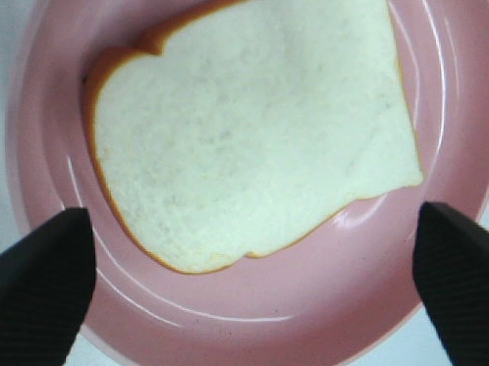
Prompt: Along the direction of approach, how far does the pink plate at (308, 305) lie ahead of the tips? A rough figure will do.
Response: Along the tool axis, the pink plate sits beyond the tool tip by 85 mm.

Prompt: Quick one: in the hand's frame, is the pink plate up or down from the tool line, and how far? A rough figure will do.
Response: In the wrist camera image, the vertical offset of the pink plate from the gripper's pointing line is 98 mm down.

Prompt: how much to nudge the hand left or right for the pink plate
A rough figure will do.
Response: Compared with the fingertips, the pink plate sits off to the side by 28 mm to the right.

